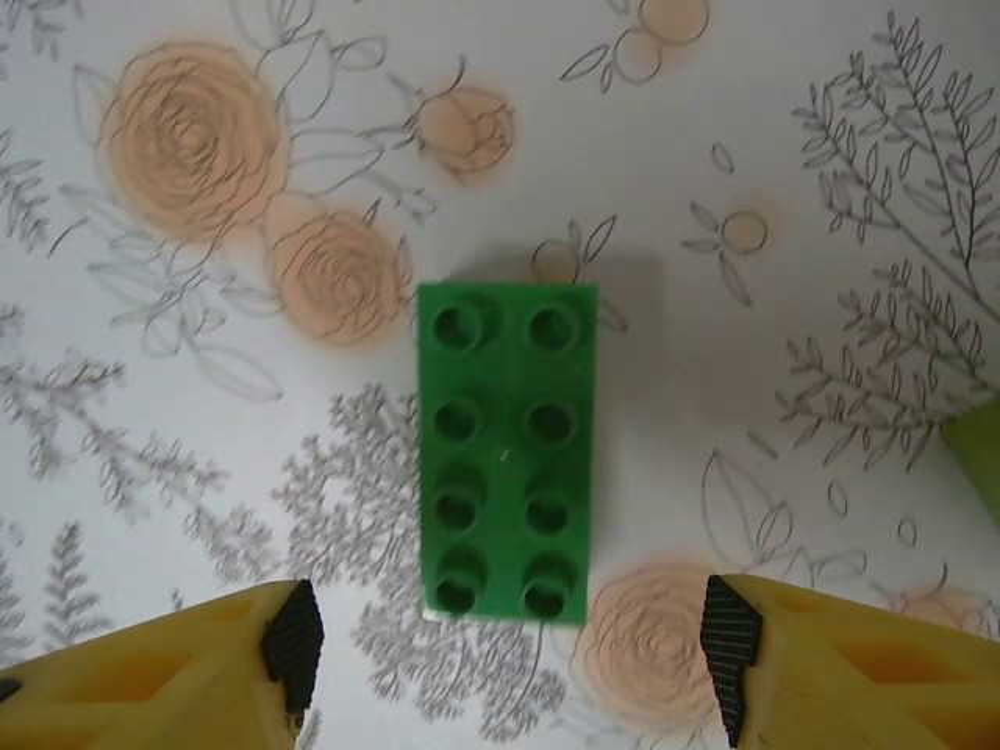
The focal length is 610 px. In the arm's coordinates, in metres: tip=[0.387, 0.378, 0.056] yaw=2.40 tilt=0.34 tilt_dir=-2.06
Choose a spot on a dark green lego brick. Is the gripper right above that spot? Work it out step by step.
Dark green lego brick: pixel (508, 450)
Going straight down, the gripper lands at: (519, 560)
Error right in the picture ≈ -0.001 m
Error up in the picture ≈ 0.021 m
Picture right, in the arm's axes = (cos(yaw), sin(yaw)) = (cos(2.40), sin(2.40)) = (-0.737, 0.675)
Picture up, in the arm's axes = (-sin(yaw), cos(yaw)) = (-0.675, -0.737)
Move = error right * picture right + error up * picture up = -0.001 * (-0.737, 0.675) + 0.021 * (-0.675, -0.737) = (-0.013, -0.016) m
New position = tip + move = (0.387, 0.378) + (-0.013, -0.016) = (0.374, 0.362) m
Distance to move = sqrt((-0.013)^2 + (-0.016)^2) = 0.021 m
Lined up (within 0.02 m)? 0.021 >= 0.02, so no
